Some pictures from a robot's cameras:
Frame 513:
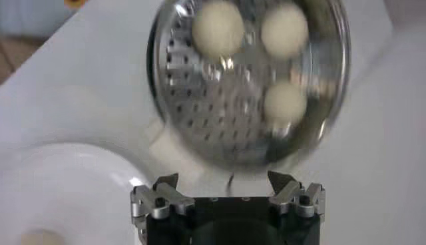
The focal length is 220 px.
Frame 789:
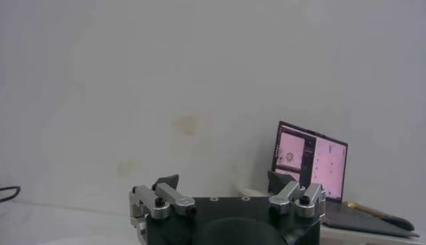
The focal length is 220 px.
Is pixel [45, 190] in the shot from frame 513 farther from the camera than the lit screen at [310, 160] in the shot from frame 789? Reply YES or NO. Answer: NO.
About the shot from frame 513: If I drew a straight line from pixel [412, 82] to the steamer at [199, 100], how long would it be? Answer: 23.3 in.
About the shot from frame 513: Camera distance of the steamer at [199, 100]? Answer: 13.0 in.
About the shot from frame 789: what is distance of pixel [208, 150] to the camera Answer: 30.4 in.
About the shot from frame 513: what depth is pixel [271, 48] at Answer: 13.3 in.
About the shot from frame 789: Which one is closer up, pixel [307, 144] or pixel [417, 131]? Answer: Pixel [307, 144].
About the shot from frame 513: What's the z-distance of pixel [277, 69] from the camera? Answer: 14.3 in.
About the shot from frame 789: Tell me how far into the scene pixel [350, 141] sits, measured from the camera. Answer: 38.5 in.
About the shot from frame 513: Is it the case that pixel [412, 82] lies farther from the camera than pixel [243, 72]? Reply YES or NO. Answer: YES.
